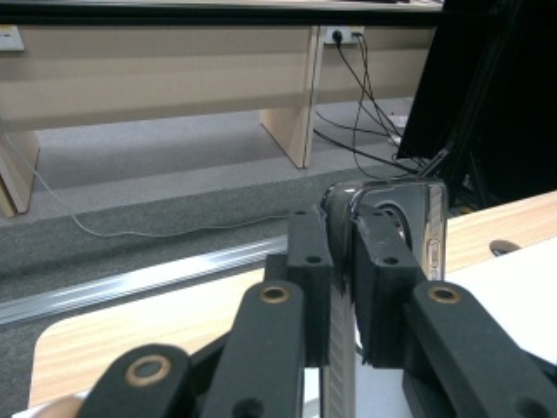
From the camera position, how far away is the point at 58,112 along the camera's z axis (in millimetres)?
1414

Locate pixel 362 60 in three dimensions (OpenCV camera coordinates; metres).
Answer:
(0.365, -0.641, 1.603)

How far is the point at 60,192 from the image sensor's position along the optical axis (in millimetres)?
1705

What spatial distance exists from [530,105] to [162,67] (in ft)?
4.242

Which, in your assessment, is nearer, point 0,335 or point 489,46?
point 0,335

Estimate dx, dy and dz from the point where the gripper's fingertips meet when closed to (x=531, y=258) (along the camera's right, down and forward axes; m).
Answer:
(0.301, 0.055, 0.339)

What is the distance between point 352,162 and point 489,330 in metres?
1.970

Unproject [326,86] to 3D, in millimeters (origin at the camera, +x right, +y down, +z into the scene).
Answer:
(213, -539, 1648)

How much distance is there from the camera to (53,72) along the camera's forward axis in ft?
4.367

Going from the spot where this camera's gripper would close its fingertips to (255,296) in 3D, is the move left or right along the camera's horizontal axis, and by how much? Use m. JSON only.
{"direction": "left", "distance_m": 0.022}

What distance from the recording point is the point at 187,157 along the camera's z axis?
6.492 ft

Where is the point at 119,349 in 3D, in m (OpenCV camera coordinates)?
(-0.149, 0.132, 0.364)

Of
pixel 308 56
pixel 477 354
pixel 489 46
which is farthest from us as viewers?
pixel 308 56

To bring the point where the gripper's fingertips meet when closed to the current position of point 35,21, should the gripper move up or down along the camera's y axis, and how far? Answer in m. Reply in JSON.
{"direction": "up", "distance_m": 0.404}

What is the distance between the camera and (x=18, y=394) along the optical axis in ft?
3.288

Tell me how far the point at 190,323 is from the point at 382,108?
167.7 cm

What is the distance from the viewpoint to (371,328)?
0.081m

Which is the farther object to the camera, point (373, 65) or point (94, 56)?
point (373, 65)

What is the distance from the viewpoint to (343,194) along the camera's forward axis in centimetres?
11.9

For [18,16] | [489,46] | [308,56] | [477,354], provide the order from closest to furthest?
[477,354] < [18,16] < [489,46] < [308,56]

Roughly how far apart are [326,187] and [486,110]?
746 millimetres

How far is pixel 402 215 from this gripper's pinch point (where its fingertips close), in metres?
0.028

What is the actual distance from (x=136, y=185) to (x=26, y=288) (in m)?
0.632

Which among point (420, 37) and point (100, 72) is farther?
point (420, 37)

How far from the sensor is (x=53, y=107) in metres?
1.398

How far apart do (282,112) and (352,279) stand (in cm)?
191.2

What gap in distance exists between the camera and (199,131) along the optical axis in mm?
2209
